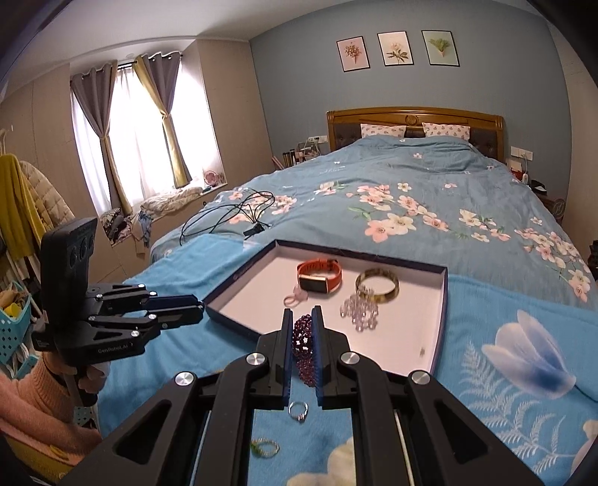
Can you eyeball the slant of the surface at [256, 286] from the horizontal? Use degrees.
1
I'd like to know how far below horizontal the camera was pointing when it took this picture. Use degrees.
29
